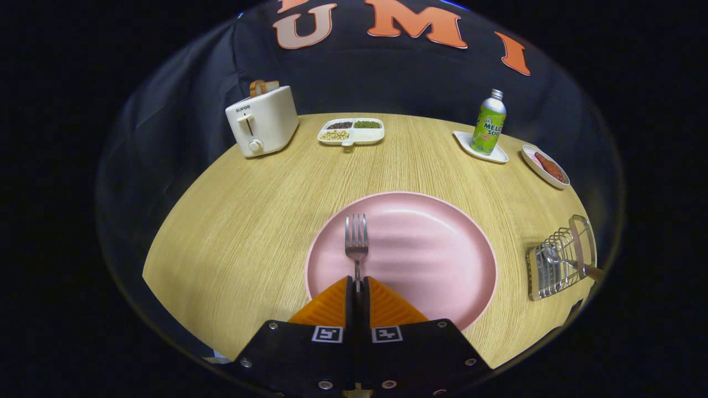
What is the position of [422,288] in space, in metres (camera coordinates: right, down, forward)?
(0.069, 0.099, 0.164)

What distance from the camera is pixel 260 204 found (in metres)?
0.263

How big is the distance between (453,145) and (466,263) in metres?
0.348

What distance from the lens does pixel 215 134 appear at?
55.7 centimetres

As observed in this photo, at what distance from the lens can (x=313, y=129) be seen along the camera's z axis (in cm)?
46.7

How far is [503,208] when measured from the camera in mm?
238

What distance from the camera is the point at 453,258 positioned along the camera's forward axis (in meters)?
0.183

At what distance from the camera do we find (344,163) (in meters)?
0.334

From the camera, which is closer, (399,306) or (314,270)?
(399,306)

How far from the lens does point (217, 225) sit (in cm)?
22.9

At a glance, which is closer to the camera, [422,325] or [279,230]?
[422,325]

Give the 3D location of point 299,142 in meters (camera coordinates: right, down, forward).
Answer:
(-0.145, -0.182, 0.410)

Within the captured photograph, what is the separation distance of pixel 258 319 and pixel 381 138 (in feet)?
1.393

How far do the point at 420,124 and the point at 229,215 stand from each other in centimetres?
56.0

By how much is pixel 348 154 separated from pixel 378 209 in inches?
7.23

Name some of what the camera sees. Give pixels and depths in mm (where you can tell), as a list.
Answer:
- wire cutlery holder (558,262)
- white toaster (263,120): 286 mm
- green soda bottle (489,124): 278 mm
- divided snack tray (351,131): 398 mm
- pink plate (431,249): 197 mm
- metal fork (357,243)

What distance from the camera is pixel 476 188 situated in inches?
10.78
